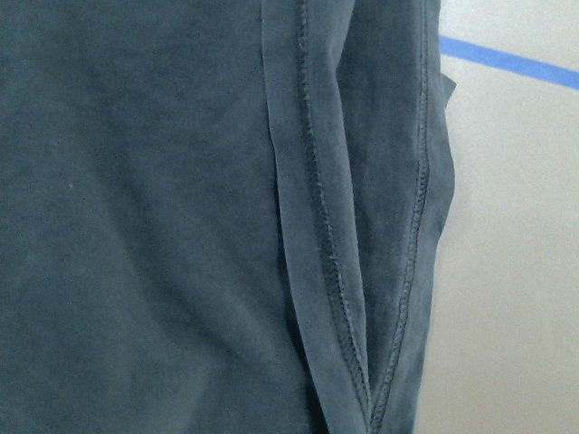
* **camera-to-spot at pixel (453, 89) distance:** 22 cm.
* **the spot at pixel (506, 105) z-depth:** 22 cm.
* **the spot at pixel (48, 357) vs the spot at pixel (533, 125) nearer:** The spot at pixel (48, 357).
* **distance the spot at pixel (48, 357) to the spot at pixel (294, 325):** 10 cm.
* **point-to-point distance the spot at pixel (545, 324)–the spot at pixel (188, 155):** 19 cm.
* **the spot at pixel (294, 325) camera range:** 18 cm.
